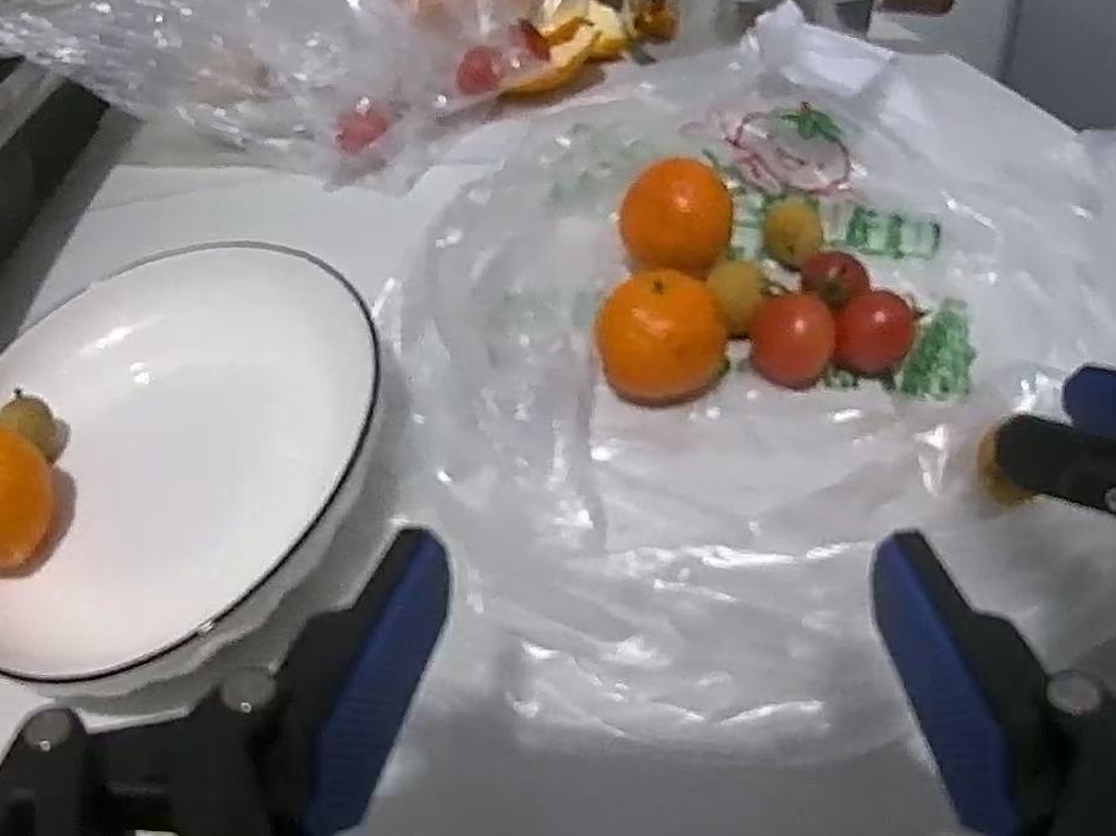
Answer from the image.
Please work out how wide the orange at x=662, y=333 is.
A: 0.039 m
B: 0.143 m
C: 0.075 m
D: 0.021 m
A

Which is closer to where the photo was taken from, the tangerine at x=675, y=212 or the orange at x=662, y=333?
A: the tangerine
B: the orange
B

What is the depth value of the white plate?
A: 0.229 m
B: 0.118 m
A

